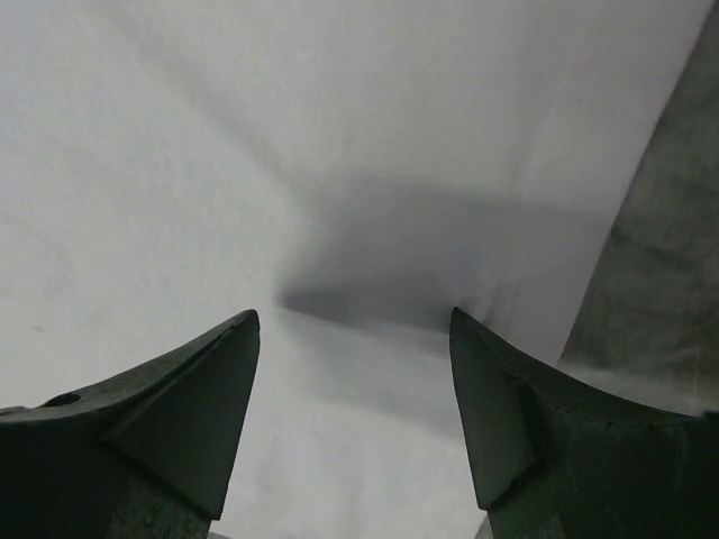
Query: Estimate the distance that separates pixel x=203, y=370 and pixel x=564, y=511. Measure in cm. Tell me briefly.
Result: Pixel x=564, y=511 lies at a distance from pixel x=203, y=370 of about 7.6 centimetres.
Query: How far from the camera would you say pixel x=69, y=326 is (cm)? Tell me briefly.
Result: From the viewpoint of this photo, pixel x=69, y=326 is 19.4 centimetres away.
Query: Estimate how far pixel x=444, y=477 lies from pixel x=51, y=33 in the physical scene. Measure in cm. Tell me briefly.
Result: The distance of pixel x=51, y=33 from pixel x=444, y=477 is about 21.4 centimetres.
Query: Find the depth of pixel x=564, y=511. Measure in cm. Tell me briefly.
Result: Pixel x=564, y=511 has a depth from the camera of 6.5 centimetres.
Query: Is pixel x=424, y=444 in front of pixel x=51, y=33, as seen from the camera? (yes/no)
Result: No.
